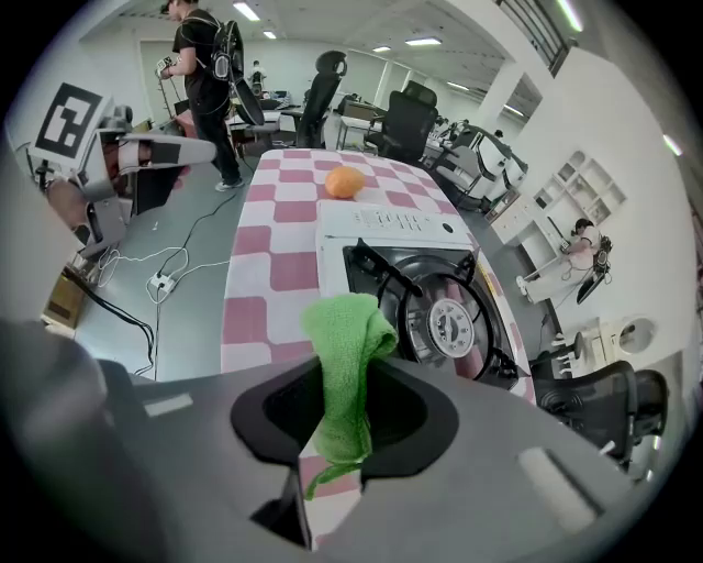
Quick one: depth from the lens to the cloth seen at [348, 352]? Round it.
8 centimeters
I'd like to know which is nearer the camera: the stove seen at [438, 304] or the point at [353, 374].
the point at [353, 374]
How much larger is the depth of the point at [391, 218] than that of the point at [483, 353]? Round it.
7 centimeters
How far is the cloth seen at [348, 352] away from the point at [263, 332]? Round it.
16 centimeters
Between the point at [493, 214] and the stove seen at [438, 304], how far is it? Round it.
300 centimeters
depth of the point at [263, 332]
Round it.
19 centimeters
